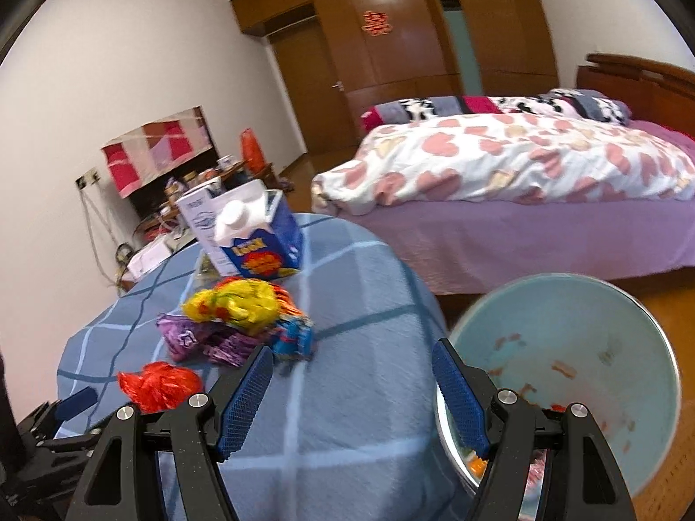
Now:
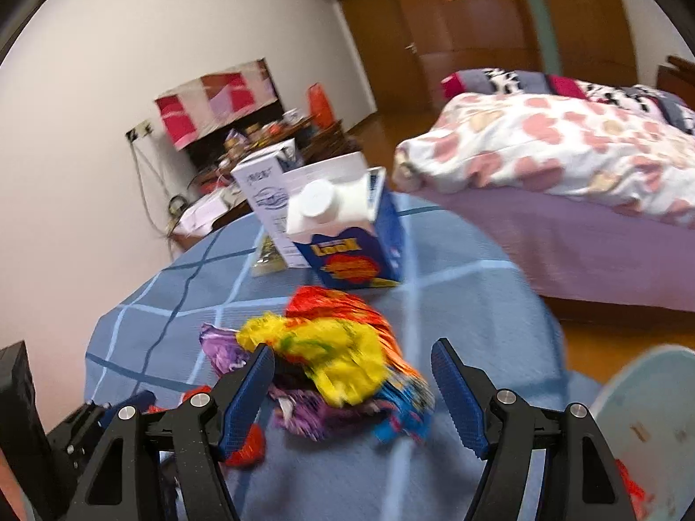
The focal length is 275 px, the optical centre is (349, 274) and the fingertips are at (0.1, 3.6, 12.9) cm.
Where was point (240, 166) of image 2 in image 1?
[180, 199]
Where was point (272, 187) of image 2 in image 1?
[205, 211]
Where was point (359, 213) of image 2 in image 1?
[260, 218]
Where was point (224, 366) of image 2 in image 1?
[175, 338]
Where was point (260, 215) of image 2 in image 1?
[197, 234]
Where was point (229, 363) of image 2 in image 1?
[178, 334]
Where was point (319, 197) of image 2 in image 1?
[233, 211]
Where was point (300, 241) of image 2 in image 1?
[224, 245]
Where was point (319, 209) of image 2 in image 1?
[234, 218]
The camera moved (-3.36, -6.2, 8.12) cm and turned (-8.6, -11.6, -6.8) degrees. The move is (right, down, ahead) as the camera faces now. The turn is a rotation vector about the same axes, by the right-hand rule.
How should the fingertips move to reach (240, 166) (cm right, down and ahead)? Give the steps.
Same point in image 1: (180, 199)
Lens distortion: too large to triangulate
Estimated depth: about 21.9 cm
Right of the camera: about -9.8 cm
Down from the camera: about -9.7 cm
Offset = (right, down, depth) - fingertips = (-9.8, -9.7, 21.9) - (0.1, 3.6, 12.9) = (-9.9, -13.3, 9.0) cm
Would closing now pinch that exact spot? no
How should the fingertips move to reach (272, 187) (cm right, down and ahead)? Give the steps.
Same point in image 1: (205, 211)
Lens distortion: too large to triangulate
Estimated depth: about 22.6 cm
Right of the camera: about -6.7 cm
Down from the camera: about -7.6 cm
Offset = (right, down, depth) - fingertips = (-6.7, -7.6, 22.6) - (0.1, 3.6, 12.9) = (-6.8, -11.2, 9.7) cm
Would closing now pinch that exact spot? no
